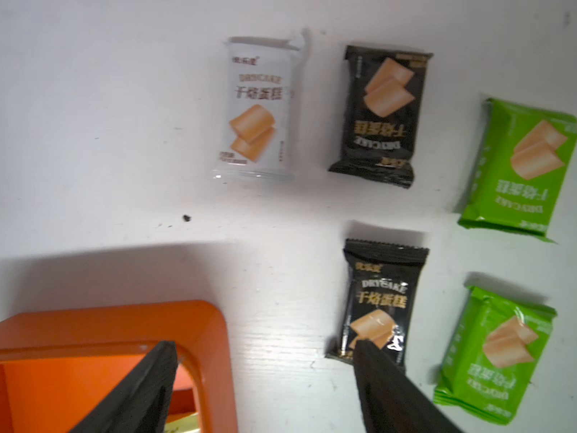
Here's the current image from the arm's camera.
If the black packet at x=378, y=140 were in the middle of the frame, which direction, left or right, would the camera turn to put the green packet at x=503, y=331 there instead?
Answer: Right
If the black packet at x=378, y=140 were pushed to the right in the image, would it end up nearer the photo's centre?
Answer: No
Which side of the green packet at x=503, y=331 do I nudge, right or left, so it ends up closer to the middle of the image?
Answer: Right
